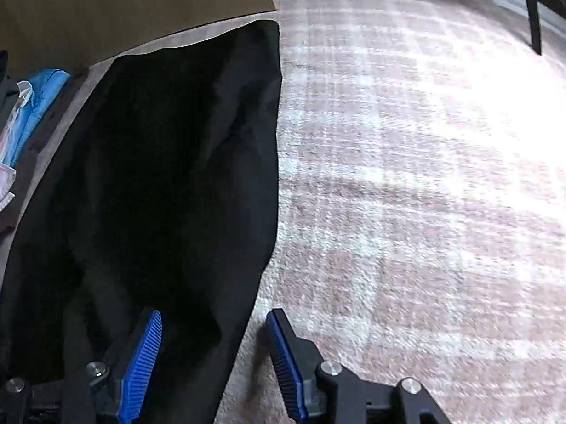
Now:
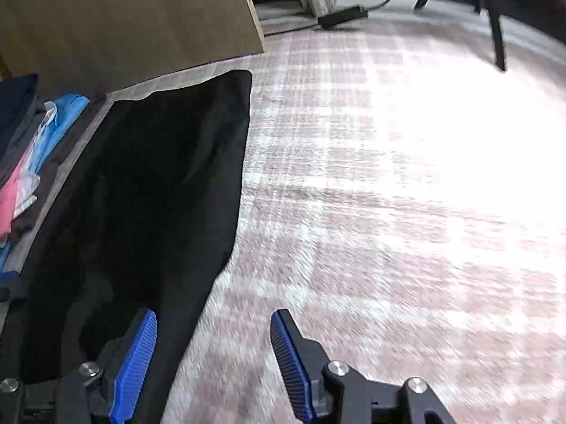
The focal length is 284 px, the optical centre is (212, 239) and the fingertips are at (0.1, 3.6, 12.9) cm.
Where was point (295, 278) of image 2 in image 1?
[355, 307]
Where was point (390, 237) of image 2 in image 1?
[461, 252]
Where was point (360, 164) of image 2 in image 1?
[420, 152]
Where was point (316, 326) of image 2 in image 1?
[379, 367]
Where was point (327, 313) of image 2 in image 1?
[393, 351]
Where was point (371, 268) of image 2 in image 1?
[443, 293]
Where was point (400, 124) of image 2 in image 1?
[456, 104]
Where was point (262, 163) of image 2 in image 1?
[297, 146]
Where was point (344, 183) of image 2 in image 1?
[405, 177]
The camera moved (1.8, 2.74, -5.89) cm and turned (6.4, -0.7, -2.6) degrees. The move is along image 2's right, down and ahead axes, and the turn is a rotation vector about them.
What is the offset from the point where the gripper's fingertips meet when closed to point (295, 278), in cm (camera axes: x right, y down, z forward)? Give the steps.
In image 1: (355, 307)
Lens distortion: too large to triangulate
Estimated depth ≈ 18.6 cm
Right of the camera ≈ 5.7 cm
Down from the camera ≈ 2.7 cm
From the fingertips = (right, down, depth) - fingertips = (5.7, 2.7, 18.6) - (0.1, 3.6, 12.9) = (5.6, -0.9, 5.7) cm
Would the fingertips close on that exact spot? no
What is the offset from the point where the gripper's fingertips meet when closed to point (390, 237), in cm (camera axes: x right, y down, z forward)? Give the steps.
In image 1: (461, 252)
Lens distortion: too large to triangulate
Estimated depth ≈ 16.8 cm
Right of the camera ≈ 12.3 cm
Down from the camera ≈ -0.1 cm
From the fingertips = (right, down, depth) - fingertips = (12.3, -0.1, 16.8) - (0.1, 3.6, 12.9) = (12.2, -3.7, 3.9) cm
Would the fingertips close on that exact spot? no
